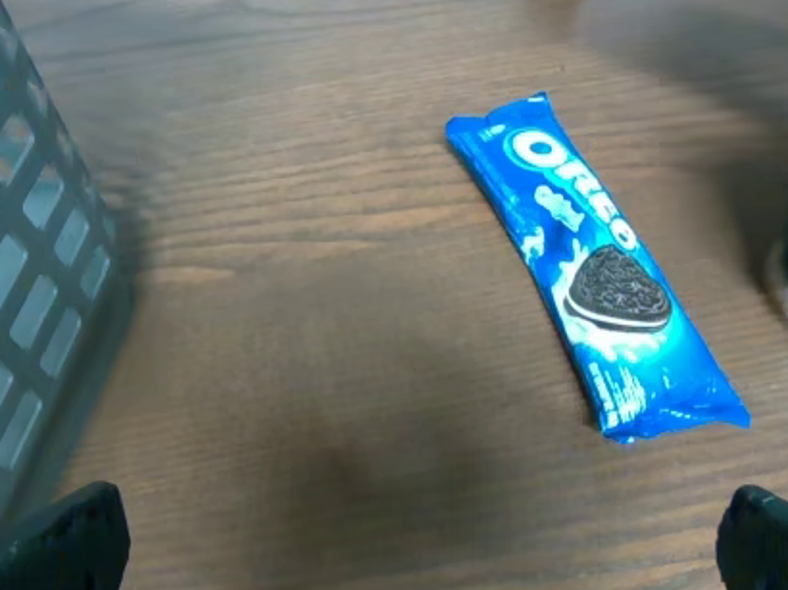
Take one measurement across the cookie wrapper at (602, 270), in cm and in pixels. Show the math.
Real size ≈ 4.9 cm
Edge pixels: (546, 305), (643, 245)
Size in the image = √((643 - 546)² + (305 - 245)²) = 114 px
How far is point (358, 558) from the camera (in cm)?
23.7
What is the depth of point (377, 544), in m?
0.240
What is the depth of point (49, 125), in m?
0.224
